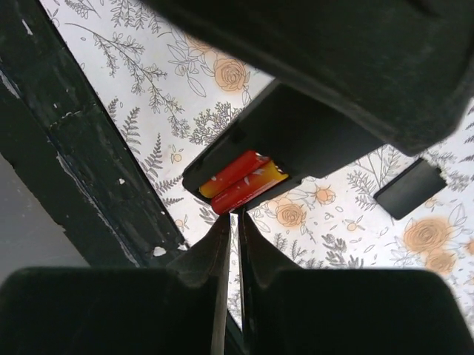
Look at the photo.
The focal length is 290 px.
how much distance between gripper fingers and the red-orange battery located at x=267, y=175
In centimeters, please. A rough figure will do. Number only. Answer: 5
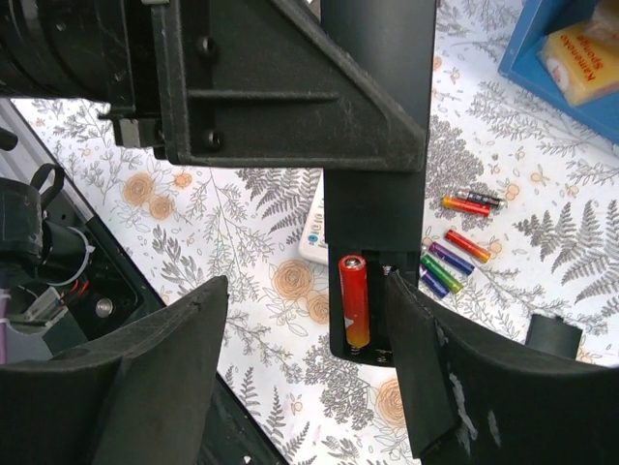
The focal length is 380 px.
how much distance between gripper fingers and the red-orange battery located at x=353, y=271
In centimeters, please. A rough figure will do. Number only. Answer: 2
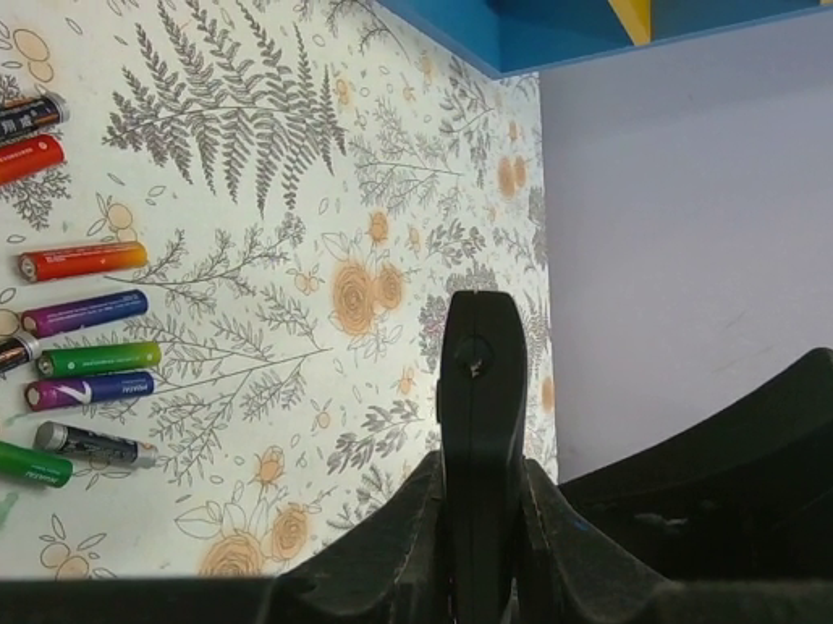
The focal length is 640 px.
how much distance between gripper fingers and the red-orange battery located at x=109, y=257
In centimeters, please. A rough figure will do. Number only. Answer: 17
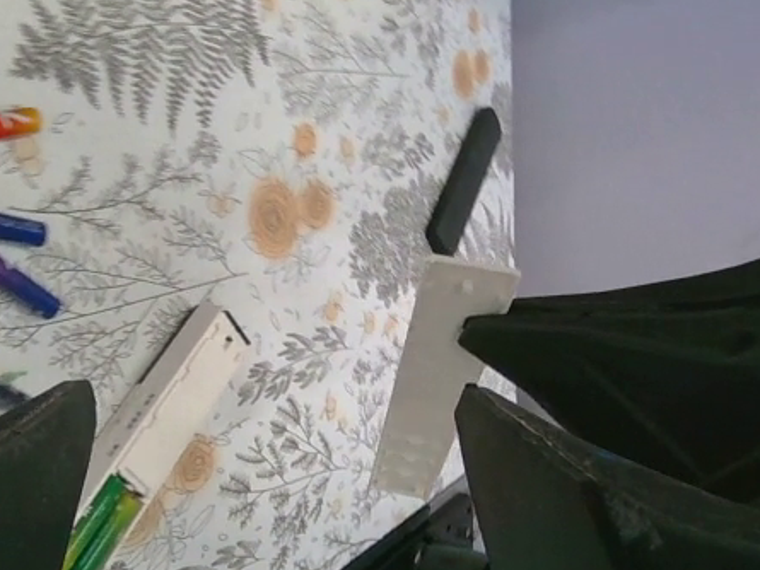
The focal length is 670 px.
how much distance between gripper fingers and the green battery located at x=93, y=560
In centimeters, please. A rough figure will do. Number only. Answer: 16
